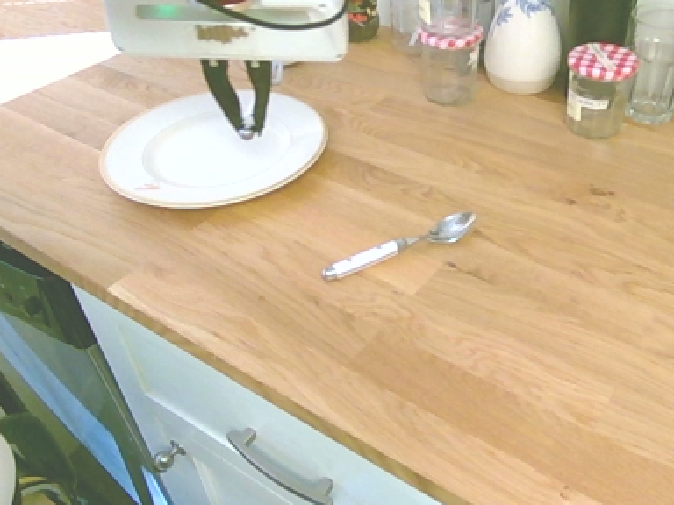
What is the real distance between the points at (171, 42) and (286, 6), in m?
0.106
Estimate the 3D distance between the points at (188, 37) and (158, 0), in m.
0.036
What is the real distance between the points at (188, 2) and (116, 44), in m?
0.078
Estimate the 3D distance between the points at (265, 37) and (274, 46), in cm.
1.0
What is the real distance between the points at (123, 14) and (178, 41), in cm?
4.4
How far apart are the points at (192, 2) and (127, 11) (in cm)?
5.3
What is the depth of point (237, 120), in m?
0.653
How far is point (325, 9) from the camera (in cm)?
55.0
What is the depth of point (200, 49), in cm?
58.4
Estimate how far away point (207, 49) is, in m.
0.584
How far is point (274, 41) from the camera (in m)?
0.579
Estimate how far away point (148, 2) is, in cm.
55.2
